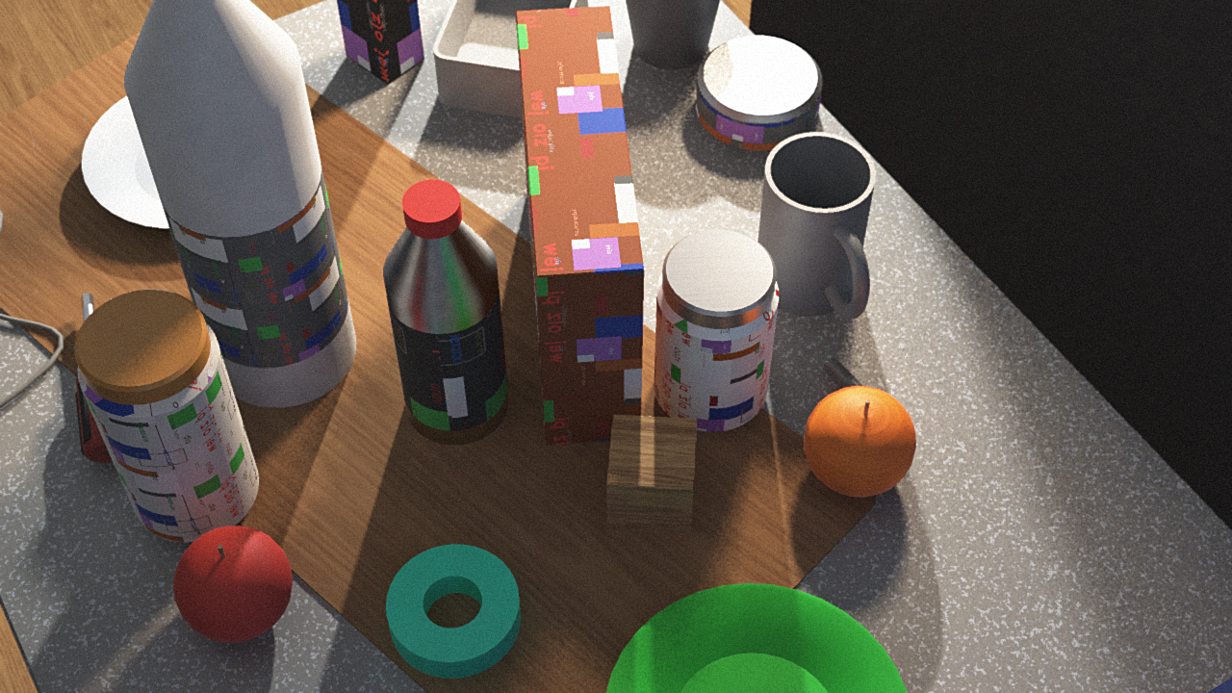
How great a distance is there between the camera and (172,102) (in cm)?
80.7

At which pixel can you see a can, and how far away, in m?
[757, 92], 1.114 m

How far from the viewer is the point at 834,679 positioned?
880 millimetres

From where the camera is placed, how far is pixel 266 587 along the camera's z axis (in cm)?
87.0

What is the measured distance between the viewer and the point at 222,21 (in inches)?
31.32

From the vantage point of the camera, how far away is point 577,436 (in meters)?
0.974

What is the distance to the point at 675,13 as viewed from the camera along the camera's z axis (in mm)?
1126

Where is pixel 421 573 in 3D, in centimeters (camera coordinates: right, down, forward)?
(-10.6, 12.4, 90.5)

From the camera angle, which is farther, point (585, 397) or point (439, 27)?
point (439, 27)

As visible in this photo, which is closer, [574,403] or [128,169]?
[574,403]

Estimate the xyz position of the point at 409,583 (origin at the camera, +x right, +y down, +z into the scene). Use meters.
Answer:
(-0.112, 0.129, 0.901)

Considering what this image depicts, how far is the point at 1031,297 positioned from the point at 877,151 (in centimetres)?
20.0

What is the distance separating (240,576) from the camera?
34.06 inches

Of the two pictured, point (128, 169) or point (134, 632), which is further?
point (128, 169)

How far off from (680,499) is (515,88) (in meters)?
0.352

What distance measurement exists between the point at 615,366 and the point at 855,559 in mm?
174

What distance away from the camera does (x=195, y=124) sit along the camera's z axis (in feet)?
2.658

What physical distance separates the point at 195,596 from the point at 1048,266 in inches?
27.80

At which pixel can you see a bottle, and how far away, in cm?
(446,320), 88.6 cm
